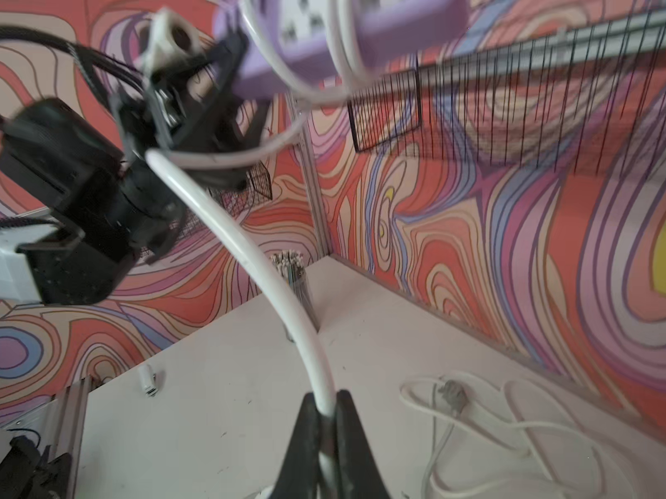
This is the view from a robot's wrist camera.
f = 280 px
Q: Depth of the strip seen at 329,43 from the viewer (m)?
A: Looks like 0.141 metres.
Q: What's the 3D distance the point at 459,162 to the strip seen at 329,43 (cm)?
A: 43.5 centimetres
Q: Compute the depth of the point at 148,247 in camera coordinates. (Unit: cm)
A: It's roughly 27.6 centimetres from the lens.
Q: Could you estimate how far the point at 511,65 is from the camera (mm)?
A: 354 millimetres, roughly.
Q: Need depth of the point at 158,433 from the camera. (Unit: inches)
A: It's roughly 20.1 inches from the lens.
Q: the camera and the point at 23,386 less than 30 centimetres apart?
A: no
